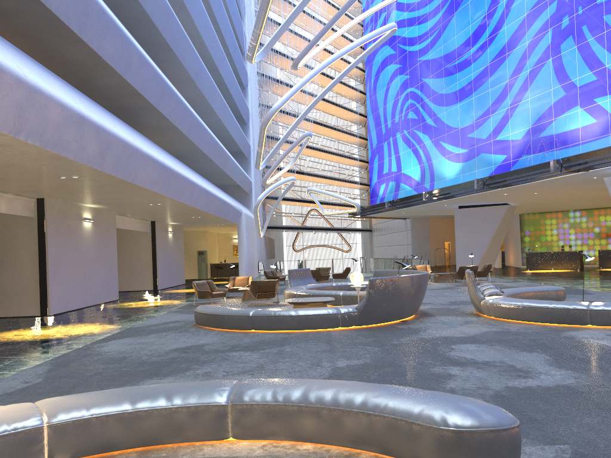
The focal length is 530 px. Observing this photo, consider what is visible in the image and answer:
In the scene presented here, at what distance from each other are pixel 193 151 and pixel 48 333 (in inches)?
620

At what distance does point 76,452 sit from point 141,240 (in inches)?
915

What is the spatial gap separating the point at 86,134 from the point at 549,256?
2846cm

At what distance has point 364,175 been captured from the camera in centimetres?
5906

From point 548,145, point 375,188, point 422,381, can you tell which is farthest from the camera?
point 375,188

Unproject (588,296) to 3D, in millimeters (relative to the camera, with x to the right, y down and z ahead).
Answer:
(7925, 1393, 14833)

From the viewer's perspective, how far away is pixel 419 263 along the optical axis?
4143 cm

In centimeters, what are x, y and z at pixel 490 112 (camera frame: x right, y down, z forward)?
(925, -672, 2640)

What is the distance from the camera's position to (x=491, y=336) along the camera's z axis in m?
8.85

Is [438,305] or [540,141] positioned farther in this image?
[540,141]

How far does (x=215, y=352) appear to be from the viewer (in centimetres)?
841

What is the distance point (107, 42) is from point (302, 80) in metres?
13.2

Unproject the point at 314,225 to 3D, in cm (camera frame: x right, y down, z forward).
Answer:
(88, -209, 5032)

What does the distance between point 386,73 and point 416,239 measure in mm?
14656

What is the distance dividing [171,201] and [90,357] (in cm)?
1019

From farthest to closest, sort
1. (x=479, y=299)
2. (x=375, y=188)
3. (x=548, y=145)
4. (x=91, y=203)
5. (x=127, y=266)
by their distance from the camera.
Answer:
(x=375, y=188) > (x=127, y=266) > (x=548, y=145) > (x=91, y=203) > (x=479, y=299)

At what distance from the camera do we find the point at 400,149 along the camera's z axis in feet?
118

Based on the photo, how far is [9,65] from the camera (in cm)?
741

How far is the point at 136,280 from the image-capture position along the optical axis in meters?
26.2

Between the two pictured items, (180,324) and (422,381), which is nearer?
(422,381)

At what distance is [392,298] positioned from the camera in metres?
10.6

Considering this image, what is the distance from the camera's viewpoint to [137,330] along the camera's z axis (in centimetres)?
1144

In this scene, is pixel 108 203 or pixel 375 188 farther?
pixel 375 188
